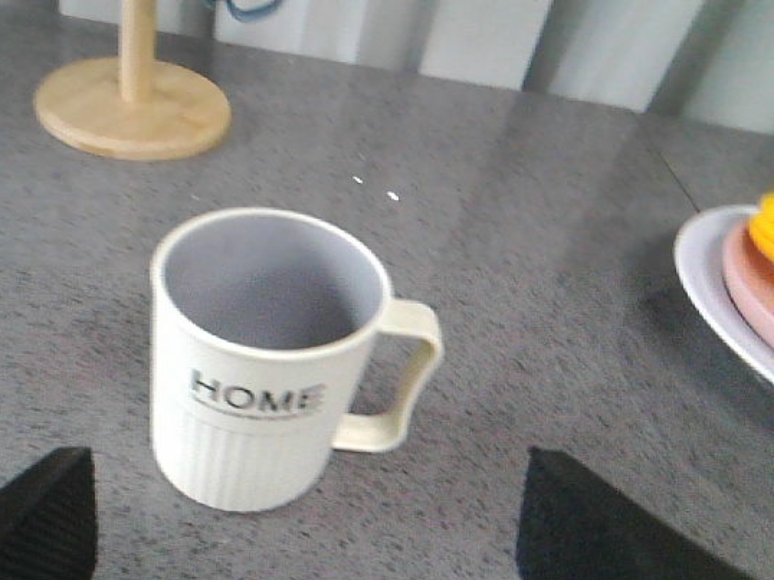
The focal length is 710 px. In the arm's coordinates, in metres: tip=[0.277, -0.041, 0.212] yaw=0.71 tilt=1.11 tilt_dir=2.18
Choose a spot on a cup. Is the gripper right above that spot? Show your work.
Cup: at (274, 302)
Spot straight below the gripper: below the picture
Offset right in the picture ≈ 0.002 m
Offset up in the picture ≈ 0.158 m
Picture right, in the arm's axes = (cos(yaw), sin(yaw)) = (cos(0.71), sin(0.71)) = (0.758, 0.652)
Picture up, in the arm's axes = (-sin(yaw), cos(yaw)) = (-0.652, 0.758)
Move = offset right × picture right + offset up × picture up = 0.002 × (0.758, 0.652) + 0.158 × (-0.652, 0.758) = (-0.102, 0.121) m
Goal = tip + move = (0.277, -0.041) + (-0.102, 0.121) = (0.175, 0.080) m
Distance to move = √((-0.102)² + 0.121²) = 0.158 m
Lined up (within 0.02 m)? 0.158 ≥ 0.02, so no
